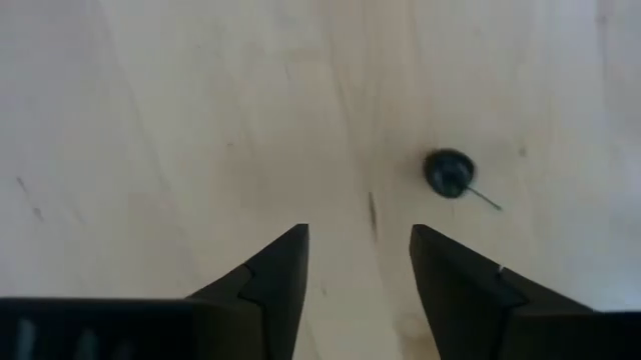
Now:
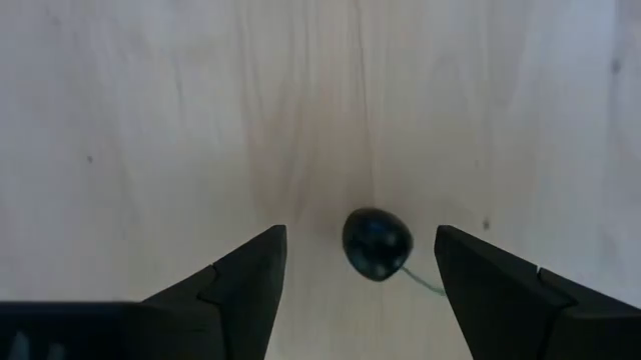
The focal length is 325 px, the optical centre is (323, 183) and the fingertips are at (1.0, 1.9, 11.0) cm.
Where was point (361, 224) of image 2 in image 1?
[435, 160]
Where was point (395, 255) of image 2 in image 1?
[463, 178]
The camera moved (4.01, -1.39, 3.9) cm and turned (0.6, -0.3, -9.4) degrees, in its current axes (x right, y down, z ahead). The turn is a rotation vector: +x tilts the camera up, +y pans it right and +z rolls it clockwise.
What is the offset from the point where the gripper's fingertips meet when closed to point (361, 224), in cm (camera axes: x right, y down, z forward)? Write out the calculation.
In image 1: (435, 160)
Lens distortion: small
Corrected for the turn = (435, 160) rotated by (-0.6, 0.3, 9.4) degrees = (439, 182)
Disparity in x = 439 - 361 = 78 px
Pixels from centre = 439 - 323 = 116 px
Depth = (focal length · move right - pixels from centre · move ahead) / disparity = (325 · 4.01 - 116 · 3.9) / 78 = (1303.25 - 452.4) / 78 = 850.85 / 78 = 10.9 cm
Right of the camera = (x - centre x) · depth / focal length = (361 - 323) · 10.9 / 325 = 1.3 cm
Down from the camera = (y - centre y) · depth / focal length = (224 - 183) · 10.9 / 325 = 1.4 cm
Offset = (right, down, depth) - fingertips = (1.3, 1.4, 10.9) - (1.0, 1.9, 11.0) = (0.3, -0.5, -0.1) cm
Would closing now pinch that exact spot? yes
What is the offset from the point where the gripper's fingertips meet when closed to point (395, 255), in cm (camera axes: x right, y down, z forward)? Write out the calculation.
In image 1: (463, 178)
Lens distortion: small
Corrected for the turn = (463, 178) rotated by (-0.6, 0.3, 9.4) degrees = (464, 205)
Disparity in x = 464 - 395 = 69 px
Pixels from centre = 464 - 323 = 141 px
Depth = (focal length · move right - pixels from centre · move ahead) / disparity = (325 · 4.01 - 141 · 3.9) / 69 = (1303.25 - 549.9) / 69 = 753.35 / 69 = 10.9 cm
Right of the camera = (x - centre x) · depth / focal length = (395 - 323) · 10.9 / 325 = 2.4 cm
Down from the camera = (y - centre y) · depth / focal length = (255 - 183) · 10.9 / 325 = 2.4 cm
Offset = (right, down, depth) - fingertips = (2.4, 2.4, 10.9) - (1.0, 1.9, 11.0) = (1.4, 0.5, -0.1) cm
Would closing now pinch that exact spot? yes
